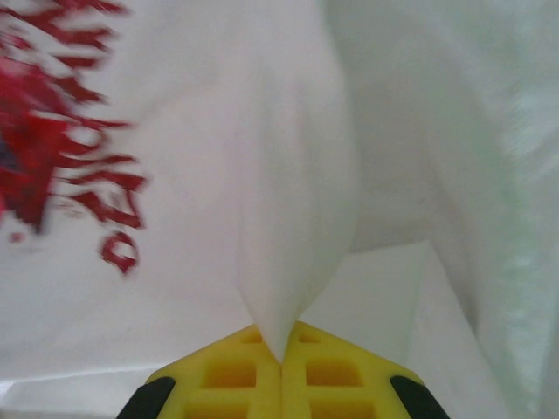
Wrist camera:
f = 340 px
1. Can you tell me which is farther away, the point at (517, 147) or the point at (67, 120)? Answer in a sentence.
I'd go with the point at (67, 120).
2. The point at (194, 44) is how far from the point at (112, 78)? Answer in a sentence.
I'd say 5.2 centimeters.
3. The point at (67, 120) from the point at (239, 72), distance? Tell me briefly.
11.1 centimeters
